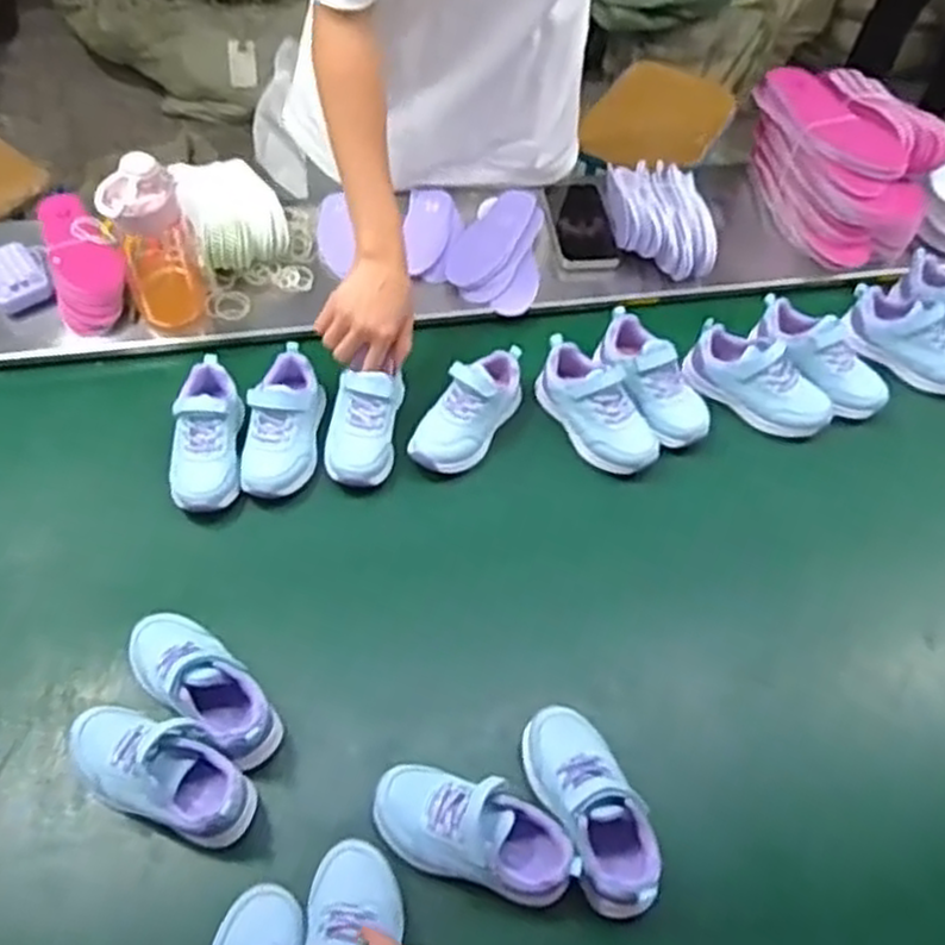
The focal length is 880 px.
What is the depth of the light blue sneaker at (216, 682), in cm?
77.5
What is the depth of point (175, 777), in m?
0.704
